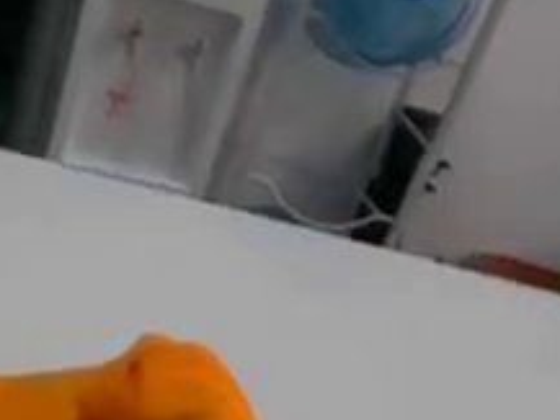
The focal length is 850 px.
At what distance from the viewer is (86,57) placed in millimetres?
1425

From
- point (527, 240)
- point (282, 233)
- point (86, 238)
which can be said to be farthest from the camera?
point (527, 240)

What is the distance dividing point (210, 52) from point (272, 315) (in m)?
1.063

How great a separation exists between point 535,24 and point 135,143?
990 mm

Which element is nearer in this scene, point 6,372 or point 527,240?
point 6,372

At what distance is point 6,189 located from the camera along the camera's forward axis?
500mm

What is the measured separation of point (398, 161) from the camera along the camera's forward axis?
6.272 ft

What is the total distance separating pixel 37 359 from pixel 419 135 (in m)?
1.495

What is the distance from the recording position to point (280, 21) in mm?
1725

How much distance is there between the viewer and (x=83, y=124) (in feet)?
4.866

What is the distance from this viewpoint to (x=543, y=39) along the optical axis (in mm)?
2025

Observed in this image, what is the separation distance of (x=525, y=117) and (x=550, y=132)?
3.36 inches

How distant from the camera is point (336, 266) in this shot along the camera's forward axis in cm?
57.5

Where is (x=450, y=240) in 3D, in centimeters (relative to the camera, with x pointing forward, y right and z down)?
(220.3, 42.4, 8.3)

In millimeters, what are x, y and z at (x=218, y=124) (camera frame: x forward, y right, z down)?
(1539, -115, -149)

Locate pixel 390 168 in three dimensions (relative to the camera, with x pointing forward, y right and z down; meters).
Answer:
(1.938, 0.240, -0.086)

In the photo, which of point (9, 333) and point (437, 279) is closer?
point (9, 333)

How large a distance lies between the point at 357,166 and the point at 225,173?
0.330 meters

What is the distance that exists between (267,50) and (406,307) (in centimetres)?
131.4

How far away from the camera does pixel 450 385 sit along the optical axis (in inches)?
18.81

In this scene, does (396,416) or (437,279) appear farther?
(437,279)

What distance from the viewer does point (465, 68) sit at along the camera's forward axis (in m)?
1.601

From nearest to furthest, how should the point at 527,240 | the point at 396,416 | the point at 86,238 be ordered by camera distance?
1. the point at 396,416
2. the point at 86,238
3. the point at 527,240
